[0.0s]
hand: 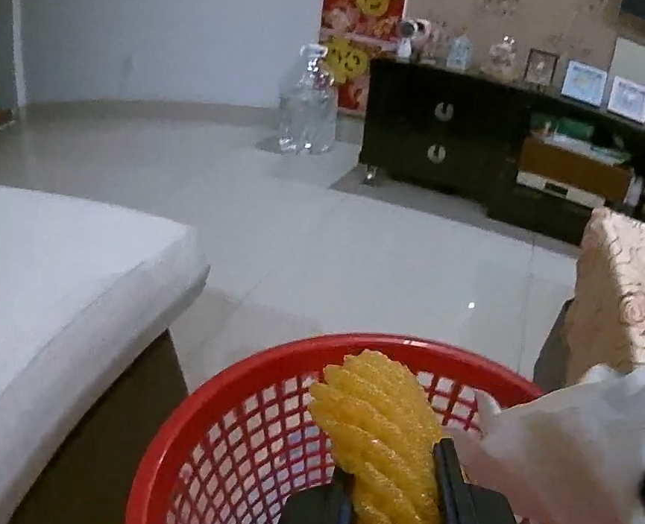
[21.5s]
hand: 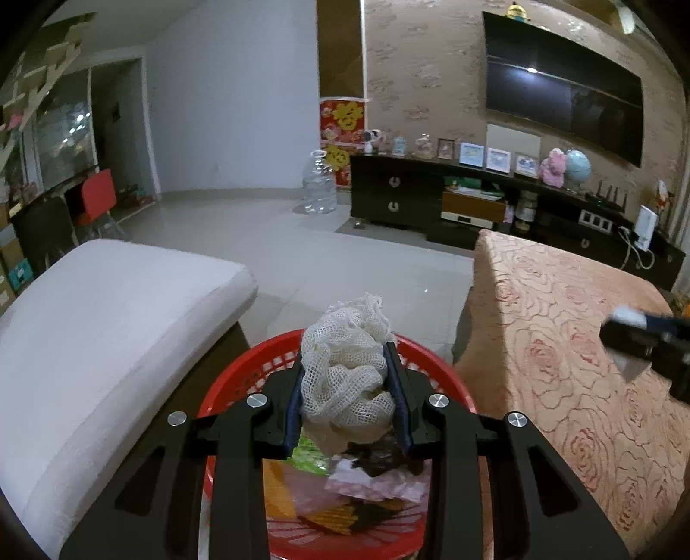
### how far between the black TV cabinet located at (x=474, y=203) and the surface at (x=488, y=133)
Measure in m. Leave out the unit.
0.556

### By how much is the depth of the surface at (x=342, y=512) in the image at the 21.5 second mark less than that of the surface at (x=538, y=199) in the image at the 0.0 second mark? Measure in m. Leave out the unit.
1.131

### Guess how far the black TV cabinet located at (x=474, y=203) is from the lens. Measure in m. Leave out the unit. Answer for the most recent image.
1.250

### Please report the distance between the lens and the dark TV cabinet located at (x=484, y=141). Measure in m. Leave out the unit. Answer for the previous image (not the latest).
1.331

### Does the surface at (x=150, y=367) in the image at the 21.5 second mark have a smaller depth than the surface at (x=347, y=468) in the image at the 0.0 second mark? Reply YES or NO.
NO

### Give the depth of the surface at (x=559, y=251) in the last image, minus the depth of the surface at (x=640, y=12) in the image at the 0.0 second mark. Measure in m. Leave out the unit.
-0.597

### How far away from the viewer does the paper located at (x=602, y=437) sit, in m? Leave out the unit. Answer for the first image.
0.104

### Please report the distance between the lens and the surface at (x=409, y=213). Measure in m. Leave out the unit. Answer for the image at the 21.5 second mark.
1.387

